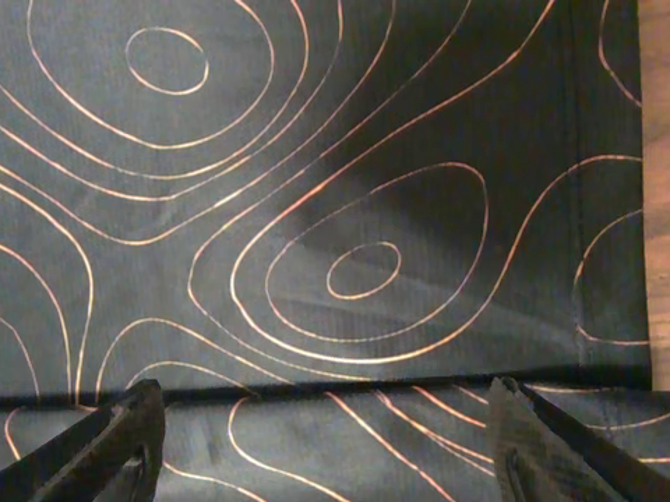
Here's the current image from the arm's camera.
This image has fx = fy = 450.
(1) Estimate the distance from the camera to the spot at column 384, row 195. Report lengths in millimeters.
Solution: 142 mm.
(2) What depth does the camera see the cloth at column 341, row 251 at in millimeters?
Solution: 146 mm.
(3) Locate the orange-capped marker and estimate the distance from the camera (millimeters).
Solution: Not visible.
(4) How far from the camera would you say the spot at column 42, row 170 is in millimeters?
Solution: 157 mm.
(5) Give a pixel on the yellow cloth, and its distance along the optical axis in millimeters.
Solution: Yellow cloth not found.
